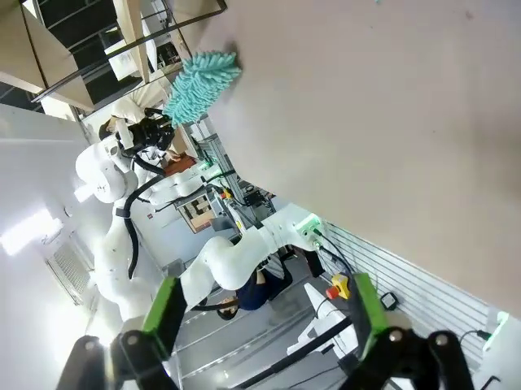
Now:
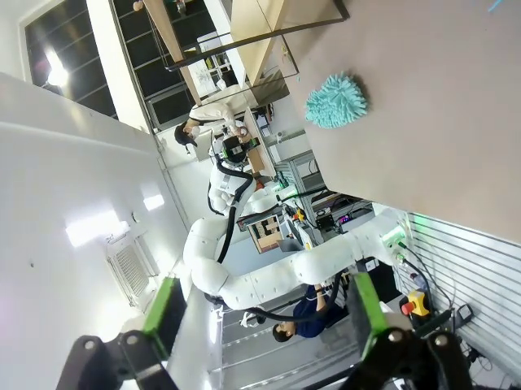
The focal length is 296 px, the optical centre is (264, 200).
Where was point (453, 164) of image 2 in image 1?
[342, 175]
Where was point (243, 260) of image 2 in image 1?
[179, 241]
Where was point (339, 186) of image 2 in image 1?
[247, 176]
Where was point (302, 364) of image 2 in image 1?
[253, 337]
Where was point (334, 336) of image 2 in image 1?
[282, 303]
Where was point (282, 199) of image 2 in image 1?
[207, 180]
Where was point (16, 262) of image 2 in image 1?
out of view
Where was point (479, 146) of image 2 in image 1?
[369, 162]
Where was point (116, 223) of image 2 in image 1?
[50, 221]
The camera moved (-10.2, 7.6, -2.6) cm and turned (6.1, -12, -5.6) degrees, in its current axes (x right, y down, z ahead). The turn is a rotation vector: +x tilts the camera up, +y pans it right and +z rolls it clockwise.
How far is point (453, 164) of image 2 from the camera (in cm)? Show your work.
In image 1: (342, 175)
Lens distortion: too large to triangulate
Depth by eye ≈ 38.6 cm
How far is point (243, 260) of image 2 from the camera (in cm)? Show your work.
In image 1: (179, 241)
Lens distortion: small
Without the rotation = (179, 241) rotated by (-6.1, 12, 5.6) degrees = (237, 266)
Shift in x = 237 − 243 = -6 px, too small to triangulate
Depth by eye ≈ 492.5 cm
